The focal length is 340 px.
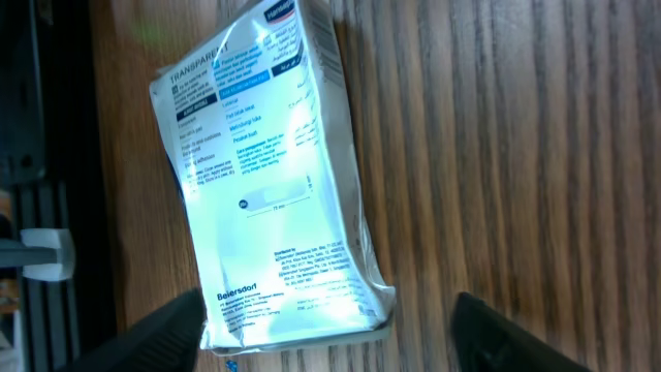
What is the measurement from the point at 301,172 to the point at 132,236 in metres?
0.121

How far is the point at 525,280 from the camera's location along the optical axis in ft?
0.330

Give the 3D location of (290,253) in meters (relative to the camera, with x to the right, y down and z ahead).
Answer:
(-0.012, 0.022, 0.109)

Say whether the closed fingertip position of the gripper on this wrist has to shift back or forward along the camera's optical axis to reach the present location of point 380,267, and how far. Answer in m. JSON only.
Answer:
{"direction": "forward", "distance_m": 0.025}

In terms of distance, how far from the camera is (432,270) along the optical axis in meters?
0.112

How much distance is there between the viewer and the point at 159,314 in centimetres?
7.5

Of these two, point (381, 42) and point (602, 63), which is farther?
point (381, 42)

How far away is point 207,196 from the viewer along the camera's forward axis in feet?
0.402

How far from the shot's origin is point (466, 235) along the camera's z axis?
10.7cm

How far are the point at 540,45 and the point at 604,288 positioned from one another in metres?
0.072

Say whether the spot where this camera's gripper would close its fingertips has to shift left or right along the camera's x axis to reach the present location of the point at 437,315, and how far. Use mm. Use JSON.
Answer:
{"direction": "right", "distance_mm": 37}

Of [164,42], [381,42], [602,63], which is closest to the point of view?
[602,63]

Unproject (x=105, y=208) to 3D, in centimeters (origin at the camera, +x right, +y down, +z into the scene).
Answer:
(-12.3, 1.3, 18.5)

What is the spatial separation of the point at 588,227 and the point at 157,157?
177mm

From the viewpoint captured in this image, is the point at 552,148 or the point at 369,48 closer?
the point at 552,148

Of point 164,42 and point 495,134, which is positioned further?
point 164,42

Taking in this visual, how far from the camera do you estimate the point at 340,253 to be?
0.102 metres

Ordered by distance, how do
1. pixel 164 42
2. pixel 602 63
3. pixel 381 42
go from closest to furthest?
pixel 602 63 → pixel 381 42 → pixel 164 42

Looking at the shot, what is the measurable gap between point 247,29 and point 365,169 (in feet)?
0.209

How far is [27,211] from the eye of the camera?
0.179 m

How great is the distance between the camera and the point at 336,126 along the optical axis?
109 millimetres

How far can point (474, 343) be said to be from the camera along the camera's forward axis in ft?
0.261

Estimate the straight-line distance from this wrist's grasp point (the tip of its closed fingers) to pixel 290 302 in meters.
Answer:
0.018

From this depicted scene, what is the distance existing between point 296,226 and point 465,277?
0.186 ft

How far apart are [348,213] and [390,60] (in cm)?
5.6

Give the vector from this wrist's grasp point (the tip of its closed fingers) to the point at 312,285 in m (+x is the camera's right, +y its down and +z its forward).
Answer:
(-0.005, -0.003, 0.010)

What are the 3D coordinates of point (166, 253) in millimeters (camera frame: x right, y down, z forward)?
(-79, 34, 165)
